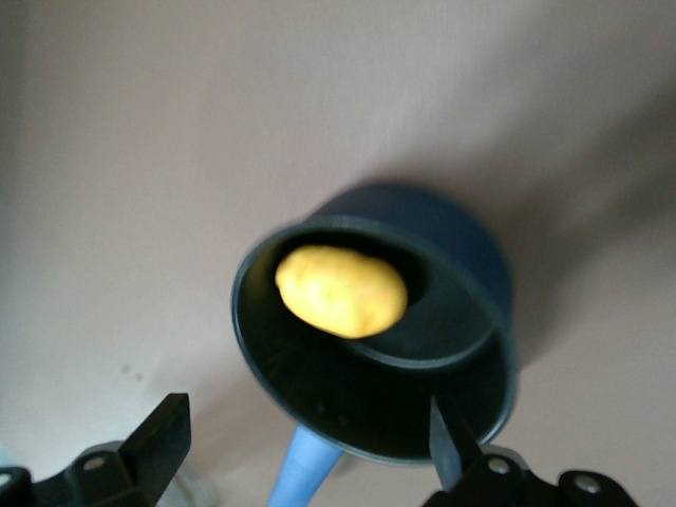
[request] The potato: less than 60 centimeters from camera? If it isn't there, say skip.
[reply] Yes
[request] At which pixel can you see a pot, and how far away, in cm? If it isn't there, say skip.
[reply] <475, 264>, 20.3 centimeters
